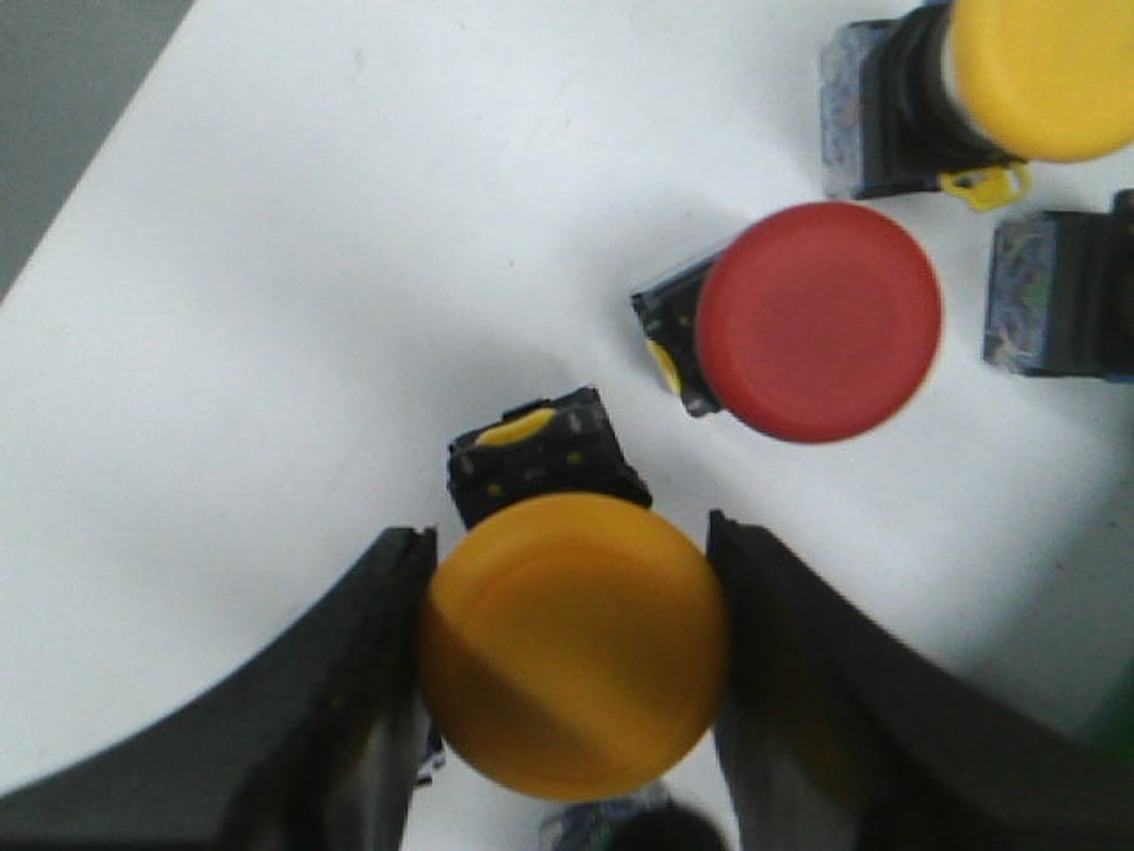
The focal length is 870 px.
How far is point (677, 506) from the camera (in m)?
0.21
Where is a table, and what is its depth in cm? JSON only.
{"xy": [357, 266], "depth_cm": 20.2}
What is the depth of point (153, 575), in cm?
20.6
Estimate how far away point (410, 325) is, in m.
0.20
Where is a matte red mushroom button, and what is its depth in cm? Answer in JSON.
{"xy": [815, 320], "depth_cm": 13.3}
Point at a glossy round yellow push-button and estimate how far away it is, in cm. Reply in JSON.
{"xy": [571, 665], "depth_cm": 10.6}
